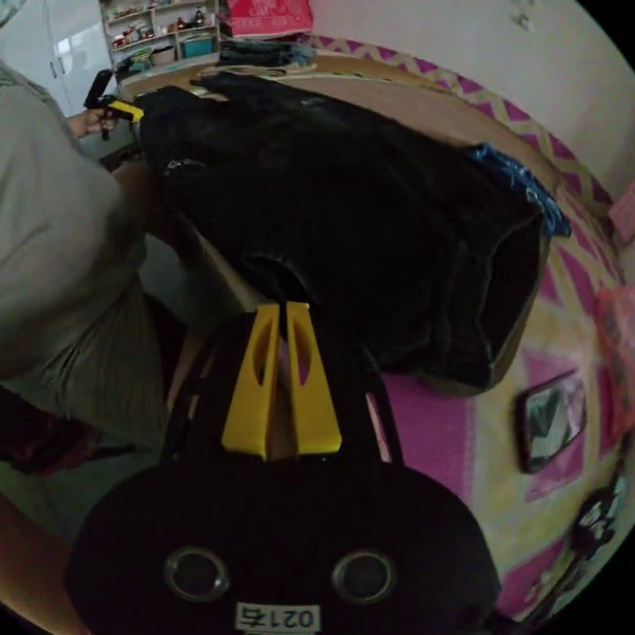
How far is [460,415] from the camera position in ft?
1.023

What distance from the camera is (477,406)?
31.8 centimetres

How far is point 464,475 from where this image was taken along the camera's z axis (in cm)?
27.6

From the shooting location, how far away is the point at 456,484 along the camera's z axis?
0.270 metres

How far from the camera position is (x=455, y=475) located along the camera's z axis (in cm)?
27.5

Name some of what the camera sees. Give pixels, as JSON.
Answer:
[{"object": "pants", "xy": [352, 233]}, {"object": "blue patterned cloth", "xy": [522, 187]}]

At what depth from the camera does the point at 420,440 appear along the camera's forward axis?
11.57 inches

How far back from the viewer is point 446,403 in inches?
12.44

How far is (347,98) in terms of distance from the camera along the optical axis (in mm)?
748
